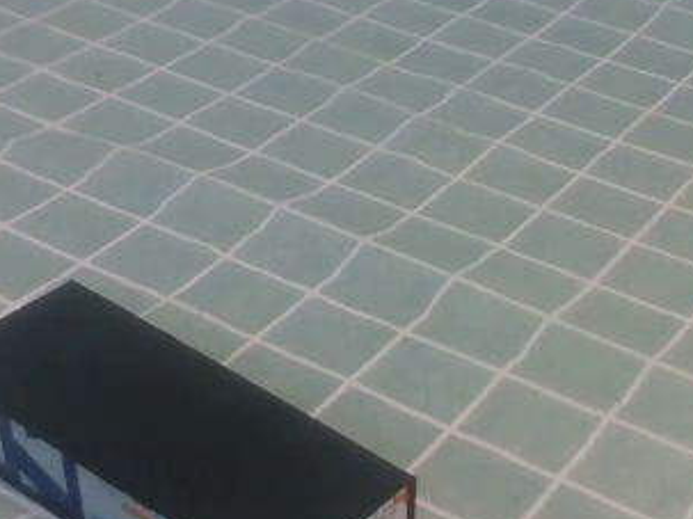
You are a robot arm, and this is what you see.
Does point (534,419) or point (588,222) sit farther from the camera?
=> point (588,222)
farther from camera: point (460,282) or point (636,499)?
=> point (460,282)
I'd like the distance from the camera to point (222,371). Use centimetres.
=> 48.2
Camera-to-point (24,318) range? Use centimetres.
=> 50.8
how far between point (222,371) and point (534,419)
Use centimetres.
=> 12.2
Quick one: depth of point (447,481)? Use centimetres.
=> 49.3
